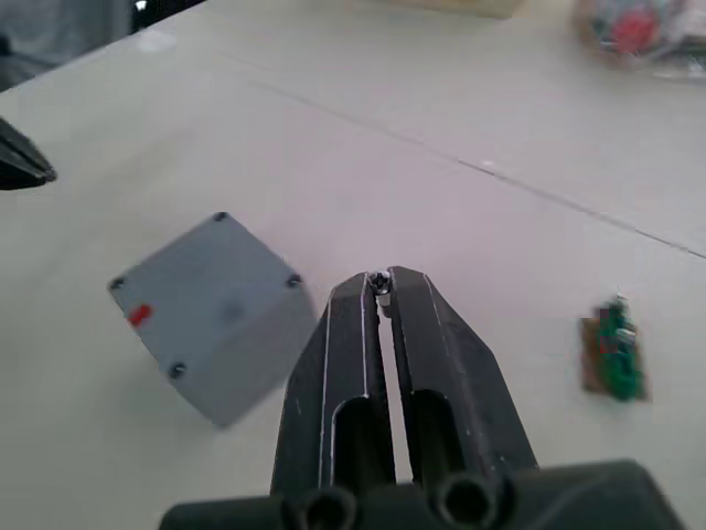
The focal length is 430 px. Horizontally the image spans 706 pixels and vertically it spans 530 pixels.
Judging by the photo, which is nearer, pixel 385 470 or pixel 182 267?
pixel 385 470

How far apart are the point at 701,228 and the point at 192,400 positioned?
31.2 centimetres

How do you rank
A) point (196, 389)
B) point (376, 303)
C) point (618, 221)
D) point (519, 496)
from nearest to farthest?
point (519, 496), point (376, 303), point (196, 389), point (618, 221)

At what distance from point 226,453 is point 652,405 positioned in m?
0.196

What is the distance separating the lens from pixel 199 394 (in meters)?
0.174

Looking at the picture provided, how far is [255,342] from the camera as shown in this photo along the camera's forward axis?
0.184 metres

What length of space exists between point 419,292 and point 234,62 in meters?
0.432

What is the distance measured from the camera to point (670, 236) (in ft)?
0.874

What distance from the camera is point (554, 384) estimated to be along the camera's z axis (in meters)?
0.203

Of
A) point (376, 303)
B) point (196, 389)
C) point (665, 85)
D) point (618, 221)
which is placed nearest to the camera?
point (376, 303)

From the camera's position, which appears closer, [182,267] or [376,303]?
[376,303]

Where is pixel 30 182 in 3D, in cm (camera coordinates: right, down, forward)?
(-16.0, -3.9, 21.2)

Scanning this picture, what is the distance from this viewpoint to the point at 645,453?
18.5cm

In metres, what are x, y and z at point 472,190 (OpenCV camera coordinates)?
(0.083, -0.050, 0.301)

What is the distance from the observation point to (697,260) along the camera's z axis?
0.826ft

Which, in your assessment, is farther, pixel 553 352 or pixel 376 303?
pixel 553 352

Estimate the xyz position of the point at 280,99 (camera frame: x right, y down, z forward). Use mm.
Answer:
(-65, -145, 385)

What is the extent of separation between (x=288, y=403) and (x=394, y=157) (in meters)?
0.281

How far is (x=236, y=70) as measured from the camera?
1.396ft

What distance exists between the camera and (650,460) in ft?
0.602

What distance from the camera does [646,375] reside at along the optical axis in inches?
8.02

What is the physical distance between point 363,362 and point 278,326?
0.128 metres

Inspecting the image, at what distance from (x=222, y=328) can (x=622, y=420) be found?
0.181m
